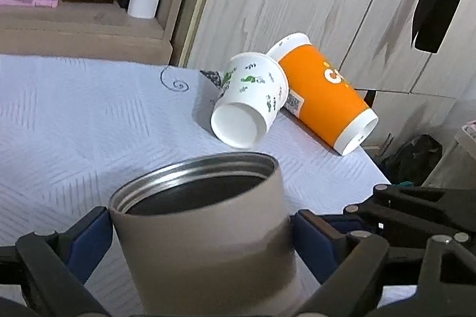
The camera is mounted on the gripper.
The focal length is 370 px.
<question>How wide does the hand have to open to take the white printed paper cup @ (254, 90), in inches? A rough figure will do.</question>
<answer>2 in</answer>
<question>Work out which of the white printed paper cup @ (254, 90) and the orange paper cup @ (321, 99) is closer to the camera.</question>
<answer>The white printed paper cup</answer>
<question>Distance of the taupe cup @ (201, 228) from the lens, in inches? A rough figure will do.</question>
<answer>5 in</answer>
